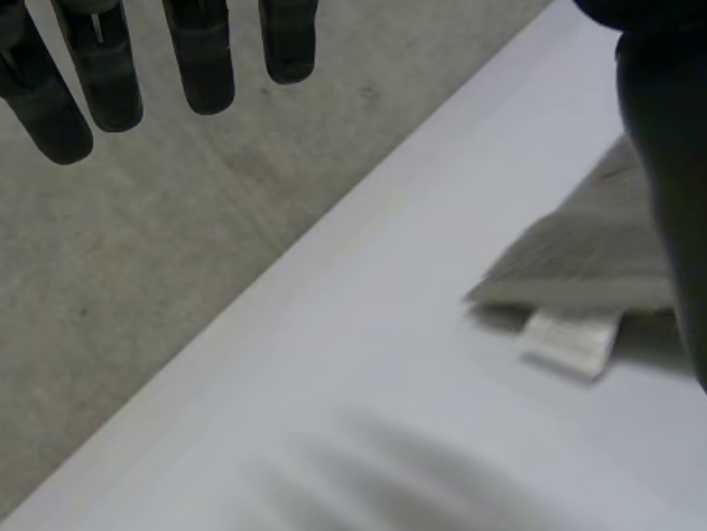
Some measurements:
Estimate depth: the spot at pixel <116, 164>. Give it in centimetres. Reply in plain English.
=> The spot at pixel <116, 164> appears at a camera distance of 61.8 cm.
quick q: the spot at pixel <196, 285> farther from cam than the spot at pixel <478, 52>? Answer yes or no.
=> No
If I'm looking through this camera, how far away is the spot at pixel <100, 326>, in centimetres? Reply in plain English.
=> Looking through the camera, the spot at pixel <100, 326> is about 60.9 cm away.
How far from the camera would you say the spot at pixel <358, 33> is, in centimetres? Reply in plain English.
=> In camera coordinates, the spot at pixel <358, 33> has a depth of 75.6 cm.
Is the spot at pixel <225, 223> set back farther from the camera than the spot at pixel <480, 24>? Answer yes or no.
=> No
